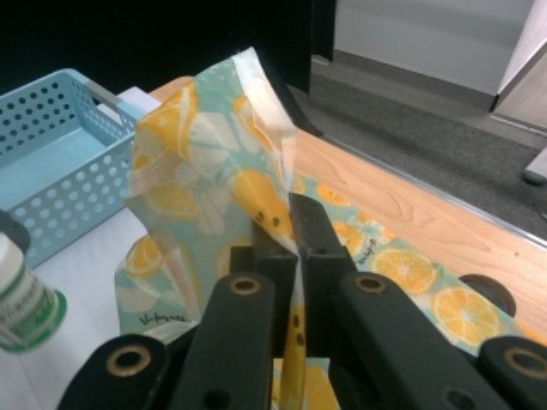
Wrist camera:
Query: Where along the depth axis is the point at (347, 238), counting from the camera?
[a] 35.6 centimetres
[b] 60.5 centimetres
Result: [a] 35.6 centimetres
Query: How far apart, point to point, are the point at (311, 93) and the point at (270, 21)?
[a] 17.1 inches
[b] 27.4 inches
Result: [a] 17.1 inches
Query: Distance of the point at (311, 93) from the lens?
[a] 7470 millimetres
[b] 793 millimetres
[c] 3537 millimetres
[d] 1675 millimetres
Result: [d] 1675 millimetres
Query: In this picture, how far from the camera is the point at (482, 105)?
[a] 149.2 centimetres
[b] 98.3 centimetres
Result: [a] 149.2 centimetres
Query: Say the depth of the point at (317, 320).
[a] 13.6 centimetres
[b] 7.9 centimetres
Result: [b] 7.9 centimetres
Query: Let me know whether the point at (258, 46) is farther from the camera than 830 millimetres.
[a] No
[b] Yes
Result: [b] Yes
